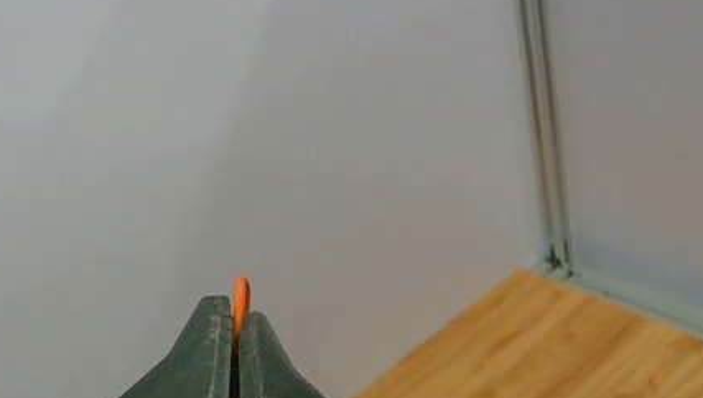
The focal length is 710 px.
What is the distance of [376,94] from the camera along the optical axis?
88.6 cm

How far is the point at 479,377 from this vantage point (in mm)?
980

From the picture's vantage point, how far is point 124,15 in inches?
25.89

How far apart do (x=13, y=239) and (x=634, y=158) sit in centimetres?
79.0

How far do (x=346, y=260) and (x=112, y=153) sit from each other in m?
0.353

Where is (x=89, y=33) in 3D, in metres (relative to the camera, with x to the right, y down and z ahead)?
(-0.244, -0.155, 0.641)

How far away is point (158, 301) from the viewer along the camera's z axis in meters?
0.758

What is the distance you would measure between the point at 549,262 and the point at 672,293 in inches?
7.30

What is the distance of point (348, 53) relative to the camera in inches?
33.18

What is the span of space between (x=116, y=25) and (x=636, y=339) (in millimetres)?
758

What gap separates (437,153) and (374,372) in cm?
31.7

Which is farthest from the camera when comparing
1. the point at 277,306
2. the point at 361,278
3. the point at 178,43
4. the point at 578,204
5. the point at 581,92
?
the point at 578,204

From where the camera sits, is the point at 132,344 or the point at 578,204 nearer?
the point at 132,344

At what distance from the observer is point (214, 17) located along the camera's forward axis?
720 mm

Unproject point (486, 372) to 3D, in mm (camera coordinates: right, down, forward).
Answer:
(178, 234, 985)

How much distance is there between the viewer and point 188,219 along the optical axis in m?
0.758

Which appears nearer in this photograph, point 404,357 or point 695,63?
point 695,63

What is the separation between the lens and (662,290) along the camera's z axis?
42.52 inches

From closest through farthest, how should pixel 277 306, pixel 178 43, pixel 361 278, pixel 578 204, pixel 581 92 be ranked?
pixel 178 43 → pixel 277 306 → pixel 361 278 → pixel 581 92 → pixel 578 204

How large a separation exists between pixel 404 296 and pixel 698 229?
38.4 centimetres

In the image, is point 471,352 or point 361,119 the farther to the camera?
point 471,352

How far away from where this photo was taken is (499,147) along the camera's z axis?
1.058 meters

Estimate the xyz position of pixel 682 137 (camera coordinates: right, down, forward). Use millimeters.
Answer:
(399, -74, 944)
